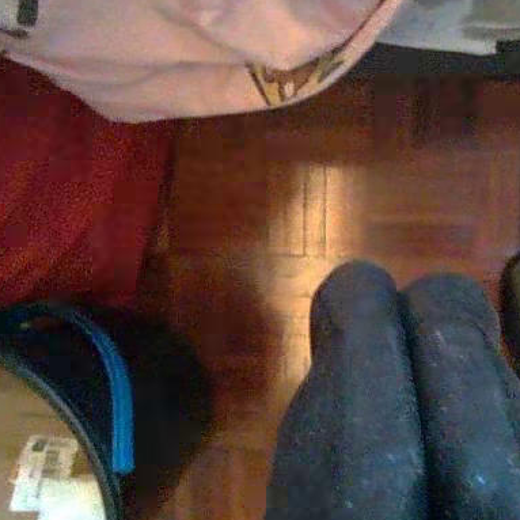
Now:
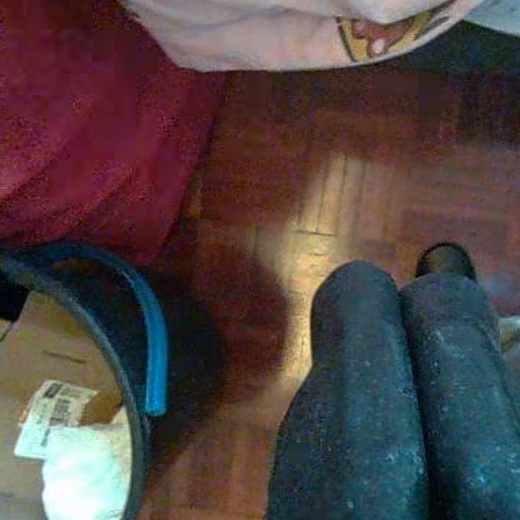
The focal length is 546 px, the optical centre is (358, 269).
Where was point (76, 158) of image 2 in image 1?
[21, 225]
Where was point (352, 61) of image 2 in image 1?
[268, 105]
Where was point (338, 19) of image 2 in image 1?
[248, 65]
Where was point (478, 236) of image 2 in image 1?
[447, 240]
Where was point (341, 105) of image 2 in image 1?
[294, 124]
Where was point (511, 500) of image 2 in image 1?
on the gripper
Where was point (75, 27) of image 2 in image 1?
out of view
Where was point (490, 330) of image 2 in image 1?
on the gripper
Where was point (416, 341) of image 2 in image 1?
on the gripper
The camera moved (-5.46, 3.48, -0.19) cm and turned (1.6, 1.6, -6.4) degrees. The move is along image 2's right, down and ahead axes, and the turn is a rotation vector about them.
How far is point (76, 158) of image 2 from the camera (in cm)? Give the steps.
In image 1: (21, 225)
Lens distortion: small
With the camera's turn undone = (21, 225) rotated by (-1.6, -1.6, 6.4) degrees = (7, 201)
Parallax in x = 7 - 76 = -69 px
Pixels from centre = 7 - 358 = -351 px
Depth = (focal length × move right - pixels from centre × move ahead) / parallax = (546 × (-5.46) - (-351) × (-0.19)) / (-69) = (-2981.16 - 66.69) / (-69) = -3047.85 / (-69) = 44.2 cm
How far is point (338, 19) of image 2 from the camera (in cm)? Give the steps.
In image 1: (248, 65)
Lens distortion: small
With the camera's turn undone = (248, 65) rotated by (-1.6, -1.6, 6.4) degrees = (256, 69)
Parallax in x = 256 - 338 = -82 px
Pixels from centre = 256 - 358 = -102 px
Depth = (focal length × move right - pixels from centre × move ahead) / parallax = (546 × (-5.46) - (-102) × (-0.19)) / (-82) = (-2981.16 - 19.38) / (-82) = -3000.54 / (-82) = 36.6 cm
